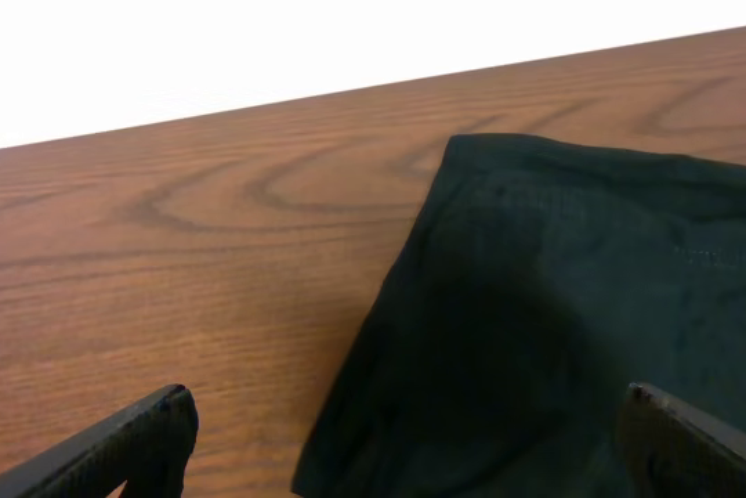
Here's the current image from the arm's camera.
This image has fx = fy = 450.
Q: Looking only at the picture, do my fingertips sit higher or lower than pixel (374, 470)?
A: higher
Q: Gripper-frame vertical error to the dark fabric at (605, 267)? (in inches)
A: down: 2.5 inches
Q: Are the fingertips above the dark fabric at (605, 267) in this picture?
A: no
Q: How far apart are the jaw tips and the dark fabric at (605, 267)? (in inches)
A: approx. 9.1 inches
